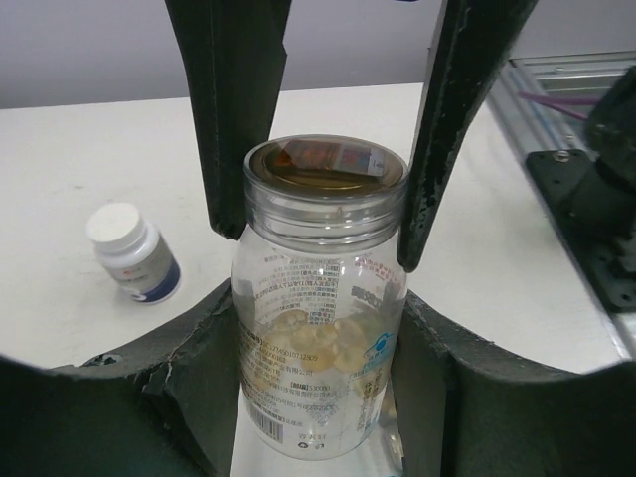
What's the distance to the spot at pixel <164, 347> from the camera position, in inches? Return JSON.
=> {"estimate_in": 3.3}
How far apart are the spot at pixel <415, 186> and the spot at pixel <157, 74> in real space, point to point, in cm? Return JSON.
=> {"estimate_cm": 57.8}
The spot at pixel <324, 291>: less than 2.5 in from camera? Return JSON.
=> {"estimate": false}
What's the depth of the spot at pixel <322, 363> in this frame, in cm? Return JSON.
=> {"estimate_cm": 10.1}
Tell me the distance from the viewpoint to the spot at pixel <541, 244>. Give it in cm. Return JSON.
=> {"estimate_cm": 36.9}
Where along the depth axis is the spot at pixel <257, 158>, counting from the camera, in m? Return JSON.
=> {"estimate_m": 0.091}
